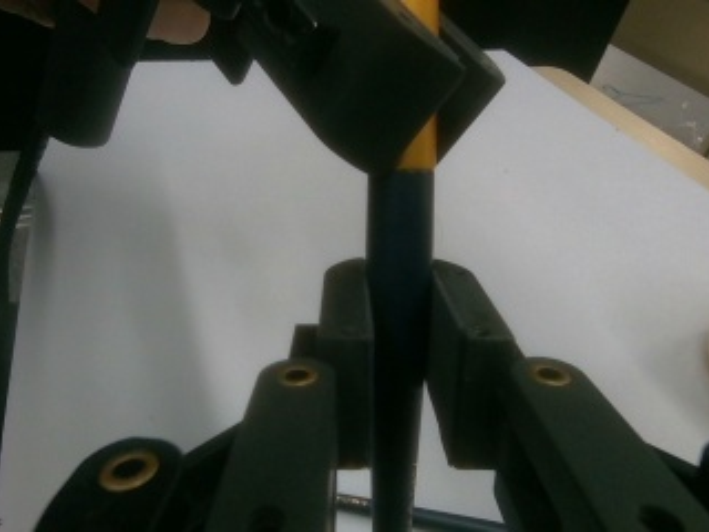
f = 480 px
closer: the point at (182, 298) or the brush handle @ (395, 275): The brush handle @ (395, 275).
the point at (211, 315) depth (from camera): 246 mm.
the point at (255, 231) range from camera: 297 mm.
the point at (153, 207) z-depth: 301 mm.
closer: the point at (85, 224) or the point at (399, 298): The point at (399, 298).
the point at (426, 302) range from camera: 87 mm.
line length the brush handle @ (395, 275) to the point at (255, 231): 225 mm.
